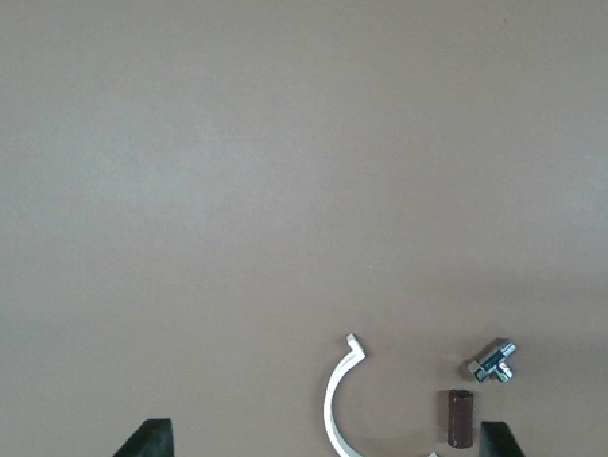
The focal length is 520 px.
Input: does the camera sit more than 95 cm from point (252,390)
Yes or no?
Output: no
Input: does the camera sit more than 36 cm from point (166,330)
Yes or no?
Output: yes
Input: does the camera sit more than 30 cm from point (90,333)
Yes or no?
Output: yes
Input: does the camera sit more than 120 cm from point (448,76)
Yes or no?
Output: no
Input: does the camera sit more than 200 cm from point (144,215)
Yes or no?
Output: no
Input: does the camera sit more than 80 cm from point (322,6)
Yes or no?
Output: no
